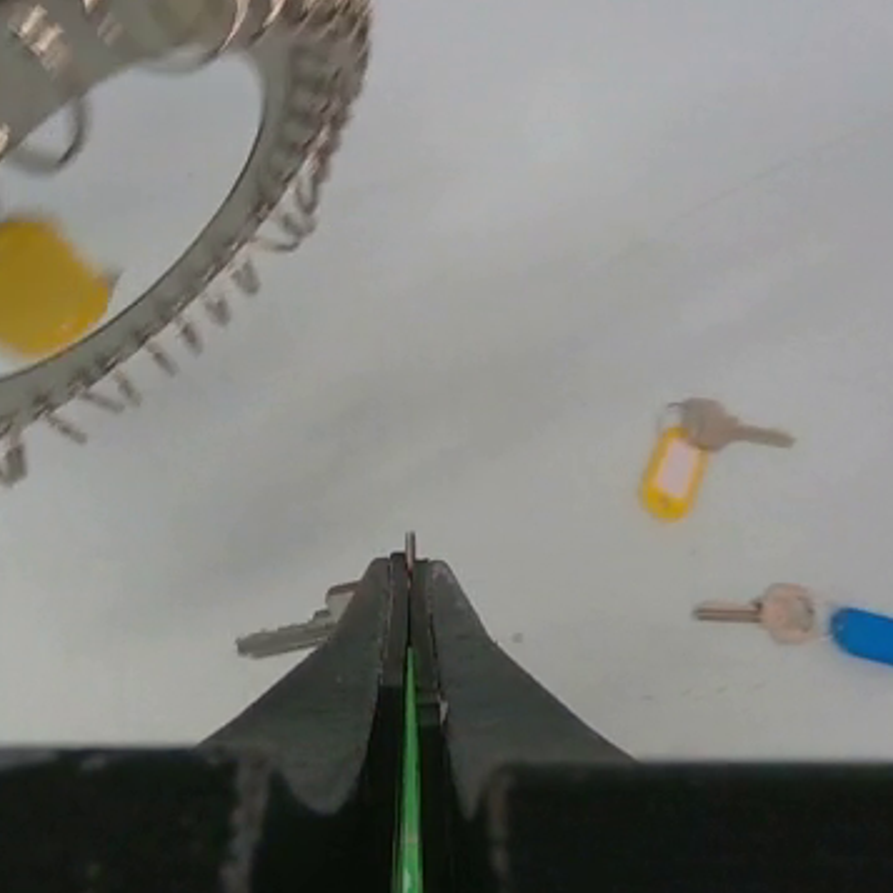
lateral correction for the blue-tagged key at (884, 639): right
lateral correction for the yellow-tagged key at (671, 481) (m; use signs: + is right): 0.111
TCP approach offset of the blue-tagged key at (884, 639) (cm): 12.1
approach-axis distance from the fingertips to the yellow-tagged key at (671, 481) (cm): 18.2
